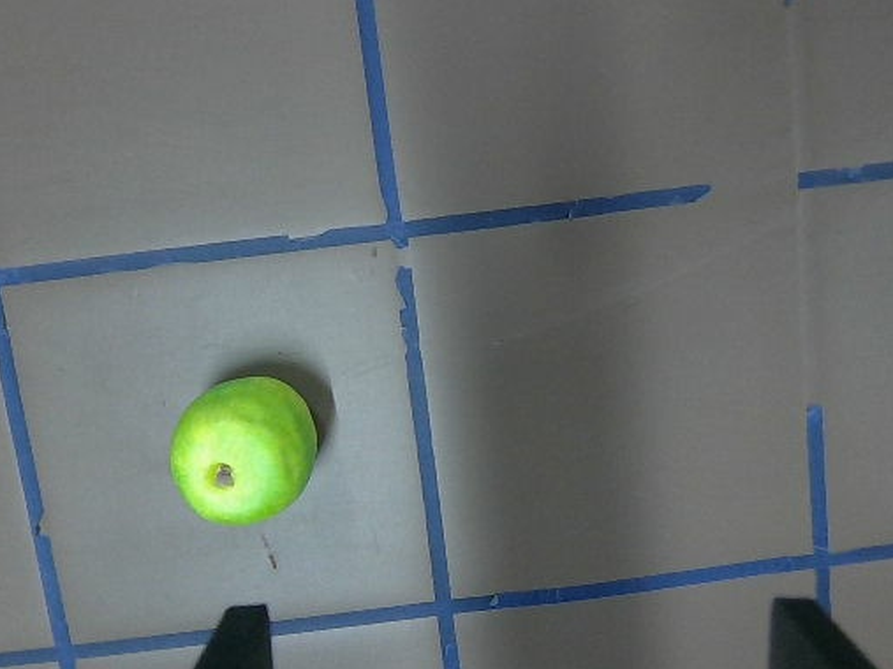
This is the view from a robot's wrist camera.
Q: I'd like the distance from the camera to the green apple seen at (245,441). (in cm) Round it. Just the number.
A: 43
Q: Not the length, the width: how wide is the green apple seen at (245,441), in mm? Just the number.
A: 76
